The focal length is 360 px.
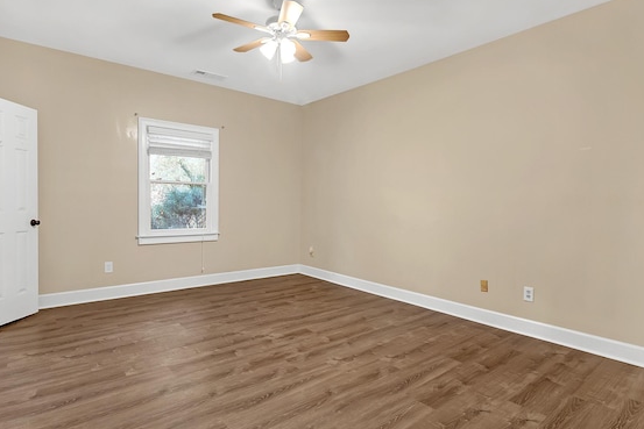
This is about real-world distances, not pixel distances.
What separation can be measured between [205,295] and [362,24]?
348cm

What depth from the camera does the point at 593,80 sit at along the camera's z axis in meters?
2.91

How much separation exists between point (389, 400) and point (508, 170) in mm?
2406

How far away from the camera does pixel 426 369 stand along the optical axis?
2.59 meters

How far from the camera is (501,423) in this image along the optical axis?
1963 millimetres

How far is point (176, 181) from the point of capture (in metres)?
4.83

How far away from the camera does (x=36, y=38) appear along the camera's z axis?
144 inches

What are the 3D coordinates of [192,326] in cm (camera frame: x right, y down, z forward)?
(-121, 105, 342)

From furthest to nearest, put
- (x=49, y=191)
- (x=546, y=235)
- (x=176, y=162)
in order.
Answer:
(x=176, y=162) → (x=49, y=191) → (x=546, y=235)

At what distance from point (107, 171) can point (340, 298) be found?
10.3 ft

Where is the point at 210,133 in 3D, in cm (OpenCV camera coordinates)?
(-155, -113, 501)

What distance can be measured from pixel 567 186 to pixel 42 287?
17.1 feet

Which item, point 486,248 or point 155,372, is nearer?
point 155,372

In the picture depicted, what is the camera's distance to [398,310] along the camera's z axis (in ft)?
13.0

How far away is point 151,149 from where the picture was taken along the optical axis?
460 cm

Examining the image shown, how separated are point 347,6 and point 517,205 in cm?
232

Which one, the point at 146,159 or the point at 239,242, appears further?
the point at 239,242

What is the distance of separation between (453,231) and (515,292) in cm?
83

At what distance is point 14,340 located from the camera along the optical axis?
301 cm

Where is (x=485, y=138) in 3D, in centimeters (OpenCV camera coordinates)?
(162, -75, 361)

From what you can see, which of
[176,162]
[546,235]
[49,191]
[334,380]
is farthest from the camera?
[176,162]

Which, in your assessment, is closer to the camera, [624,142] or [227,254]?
[624,142]

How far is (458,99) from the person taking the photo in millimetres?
3827
